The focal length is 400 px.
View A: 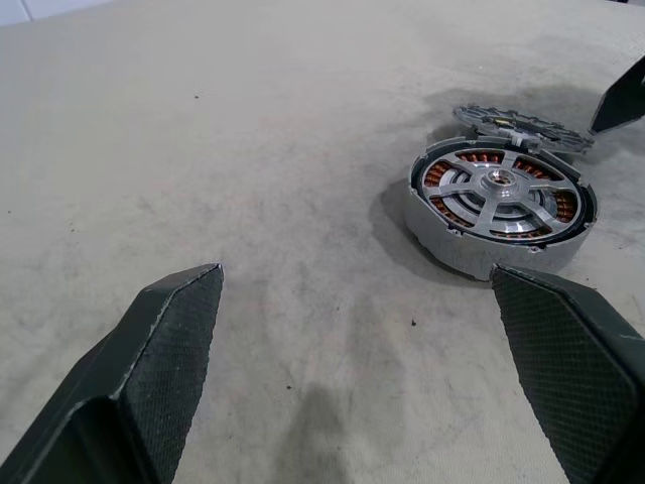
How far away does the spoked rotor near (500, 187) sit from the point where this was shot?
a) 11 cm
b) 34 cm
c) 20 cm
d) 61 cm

c

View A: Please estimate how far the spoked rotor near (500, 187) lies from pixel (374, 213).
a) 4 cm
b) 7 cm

b

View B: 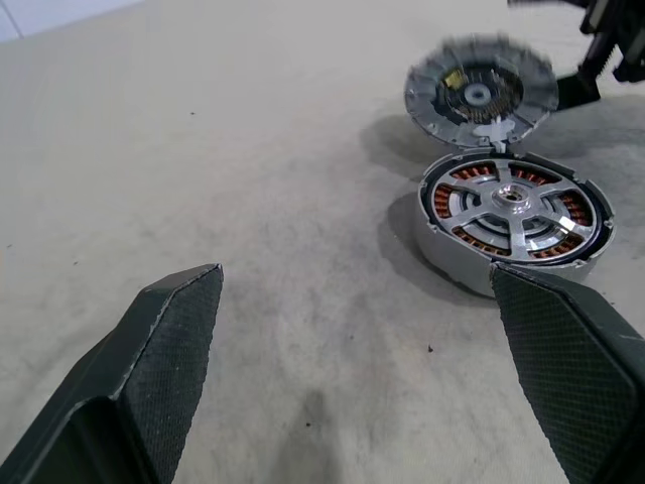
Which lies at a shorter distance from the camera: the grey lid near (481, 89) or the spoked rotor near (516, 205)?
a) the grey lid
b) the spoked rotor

b

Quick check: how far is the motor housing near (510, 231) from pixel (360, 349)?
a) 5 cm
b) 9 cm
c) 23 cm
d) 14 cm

b

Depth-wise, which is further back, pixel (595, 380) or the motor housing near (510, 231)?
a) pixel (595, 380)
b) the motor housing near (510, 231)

b

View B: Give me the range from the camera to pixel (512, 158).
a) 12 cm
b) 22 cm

b

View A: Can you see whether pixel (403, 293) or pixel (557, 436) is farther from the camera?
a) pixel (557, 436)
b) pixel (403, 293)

b

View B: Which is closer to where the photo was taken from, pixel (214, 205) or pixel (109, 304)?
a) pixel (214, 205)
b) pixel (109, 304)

b

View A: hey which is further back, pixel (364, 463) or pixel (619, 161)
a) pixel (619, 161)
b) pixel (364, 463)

a

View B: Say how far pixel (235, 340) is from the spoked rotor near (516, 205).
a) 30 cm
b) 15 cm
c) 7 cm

b

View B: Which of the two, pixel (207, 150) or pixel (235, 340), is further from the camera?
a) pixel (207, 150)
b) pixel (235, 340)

a

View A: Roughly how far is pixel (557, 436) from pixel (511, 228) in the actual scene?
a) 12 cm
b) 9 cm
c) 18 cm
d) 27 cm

a

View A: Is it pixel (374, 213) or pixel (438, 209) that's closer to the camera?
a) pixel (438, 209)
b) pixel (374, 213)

a

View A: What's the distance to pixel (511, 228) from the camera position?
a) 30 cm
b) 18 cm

b

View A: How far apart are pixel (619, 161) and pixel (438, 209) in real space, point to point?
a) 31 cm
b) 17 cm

b

